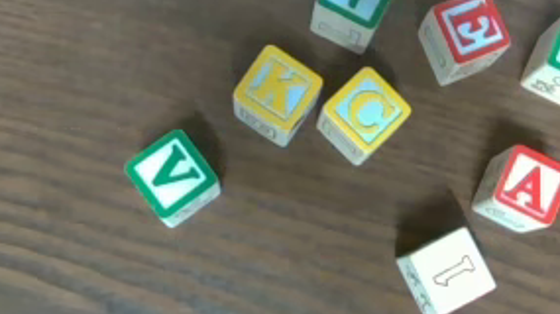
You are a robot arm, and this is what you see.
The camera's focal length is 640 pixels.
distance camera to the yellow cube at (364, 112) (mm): 283
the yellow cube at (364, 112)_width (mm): 37
